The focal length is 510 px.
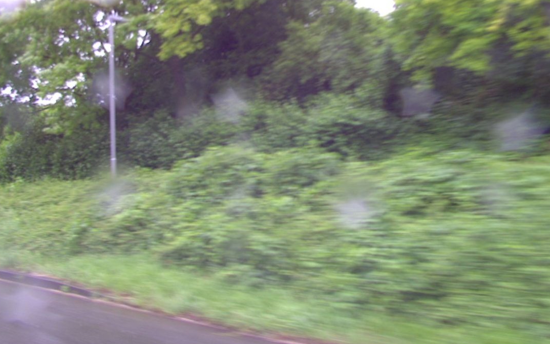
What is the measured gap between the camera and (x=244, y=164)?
939 centimetres

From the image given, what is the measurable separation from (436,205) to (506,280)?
198cm

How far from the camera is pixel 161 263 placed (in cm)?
826

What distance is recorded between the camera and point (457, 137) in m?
14.0

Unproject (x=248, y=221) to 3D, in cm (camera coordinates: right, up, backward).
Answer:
(-42, -76, -798)

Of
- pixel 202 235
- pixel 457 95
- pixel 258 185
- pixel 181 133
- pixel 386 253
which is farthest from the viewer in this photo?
pixel 181 133

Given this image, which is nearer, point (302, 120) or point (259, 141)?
point (302, 120)

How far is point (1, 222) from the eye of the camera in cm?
1280

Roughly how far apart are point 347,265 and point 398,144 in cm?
887

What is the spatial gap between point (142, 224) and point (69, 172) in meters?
14.3

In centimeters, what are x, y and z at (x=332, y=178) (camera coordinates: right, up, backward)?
(97, -10, -888)

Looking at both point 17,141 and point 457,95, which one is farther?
point 17,141

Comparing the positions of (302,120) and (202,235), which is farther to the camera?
(302,120)

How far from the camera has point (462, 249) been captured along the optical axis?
234 inches

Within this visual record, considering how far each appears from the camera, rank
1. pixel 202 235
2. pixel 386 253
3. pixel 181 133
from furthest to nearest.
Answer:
pixel 181 133
pixel 202 235
pixel 386 253

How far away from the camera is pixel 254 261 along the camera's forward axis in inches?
270

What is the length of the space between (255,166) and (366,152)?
17.9ft

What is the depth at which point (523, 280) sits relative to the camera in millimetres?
5253

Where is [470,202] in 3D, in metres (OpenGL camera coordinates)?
(2.50, -0.38, -6.76)

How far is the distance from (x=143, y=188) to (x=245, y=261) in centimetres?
501

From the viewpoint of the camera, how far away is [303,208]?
7.31 meters

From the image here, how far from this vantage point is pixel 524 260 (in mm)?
5288

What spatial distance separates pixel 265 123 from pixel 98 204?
5.94m
